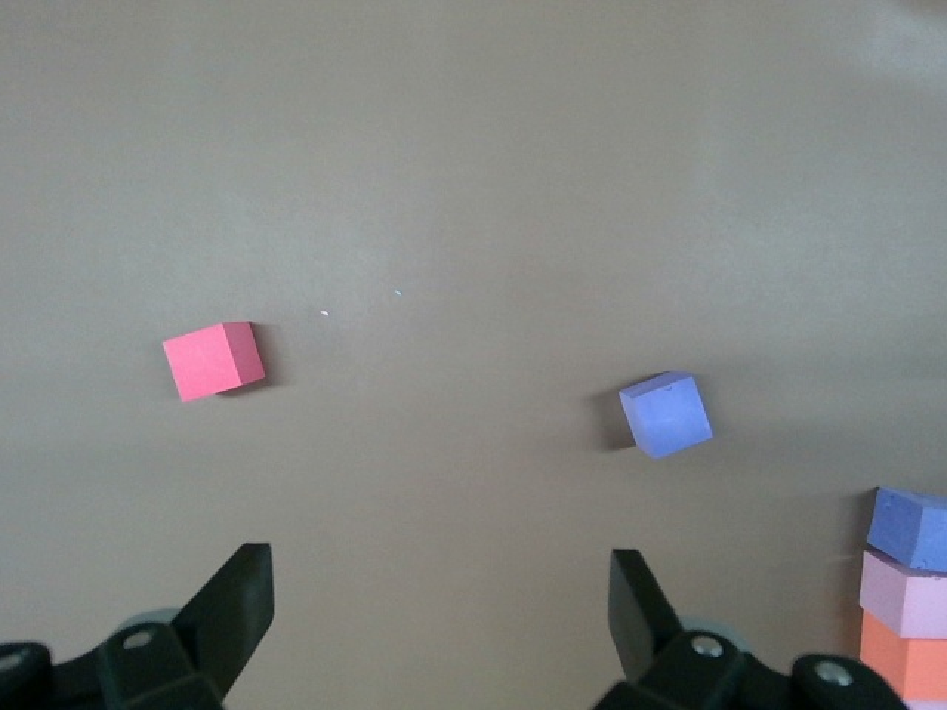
TCP correction for the pink block at <212, 361>: 232 millimetres left, 31 millimetres up
finger-to-purple block at <662, 406> gap: 400 millimetres
